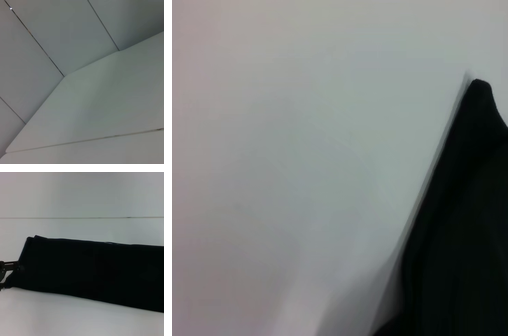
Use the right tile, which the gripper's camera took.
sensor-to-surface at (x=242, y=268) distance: 15.3 centimeters
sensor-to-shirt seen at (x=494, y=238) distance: 26.5 centimeters
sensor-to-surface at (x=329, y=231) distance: 18.3 centimeters
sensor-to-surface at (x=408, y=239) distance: 21.9 centimeters
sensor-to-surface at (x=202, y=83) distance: 14.9 centimeters
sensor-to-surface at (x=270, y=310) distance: 15.8 centimeters
